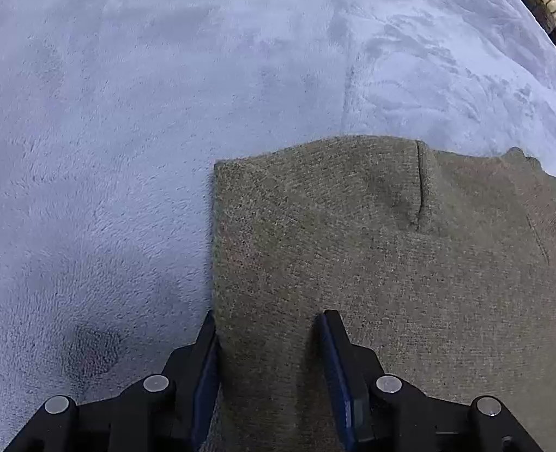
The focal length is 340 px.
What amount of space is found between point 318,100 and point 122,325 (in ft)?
0.411

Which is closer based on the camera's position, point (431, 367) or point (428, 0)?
point (431, 367)

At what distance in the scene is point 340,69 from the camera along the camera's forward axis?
158 millimetres

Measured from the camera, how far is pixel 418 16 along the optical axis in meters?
0.201

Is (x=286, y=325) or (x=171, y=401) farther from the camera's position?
(x=286, y=325)

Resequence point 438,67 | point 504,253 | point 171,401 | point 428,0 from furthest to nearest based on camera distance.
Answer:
point 428,0
point 438,67
point 504,253
point 171,401

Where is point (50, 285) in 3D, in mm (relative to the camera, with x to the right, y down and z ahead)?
(-79, 20, 98)

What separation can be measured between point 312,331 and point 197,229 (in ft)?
0.177

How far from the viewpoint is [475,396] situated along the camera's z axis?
0.122 m

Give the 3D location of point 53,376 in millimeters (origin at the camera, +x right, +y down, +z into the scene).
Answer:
(-78, 52, 90)

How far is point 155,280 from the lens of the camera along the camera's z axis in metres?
0.111

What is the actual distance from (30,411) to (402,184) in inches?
6.93

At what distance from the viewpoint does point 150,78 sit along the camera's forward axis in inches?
4.94

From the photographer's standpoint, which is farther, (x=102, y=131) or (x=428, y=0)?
(x=428, y=0)

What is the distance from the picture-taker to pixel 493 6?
0.803ft

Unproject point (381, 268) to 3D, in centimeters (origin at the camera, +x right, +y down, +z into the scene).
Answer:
(4.0, 1.6, 12.6)

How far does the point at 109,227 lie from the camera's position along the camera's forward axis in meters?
0.109

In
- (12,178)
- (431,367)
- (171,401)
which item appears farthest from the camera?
(431,367)

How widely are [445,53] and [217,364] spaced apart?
22.5 centimetres

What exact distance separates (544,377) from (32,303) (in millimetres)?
259

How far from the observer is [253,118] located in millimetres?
136

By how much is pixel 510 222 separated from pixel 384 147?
0.089 meters

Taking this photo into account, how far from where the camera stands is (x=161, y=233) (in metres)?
0.115
